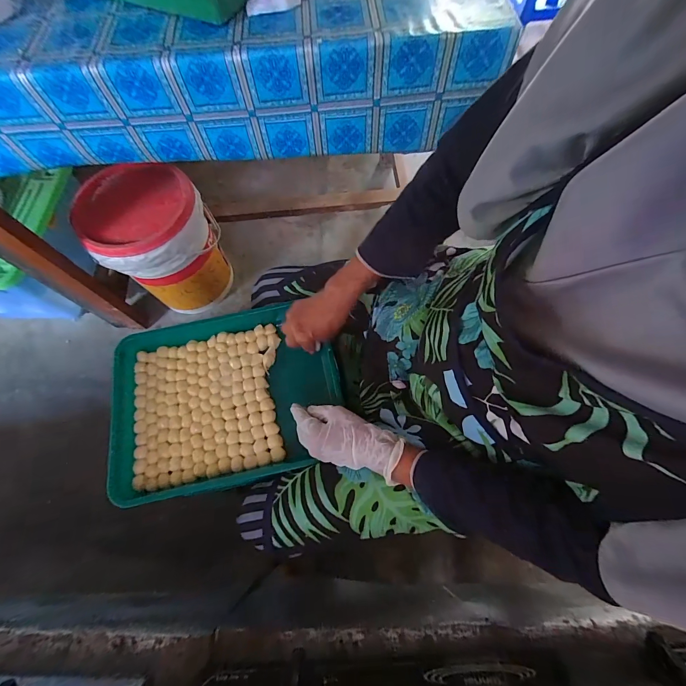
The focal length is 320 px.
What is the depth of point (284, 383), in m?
0.500
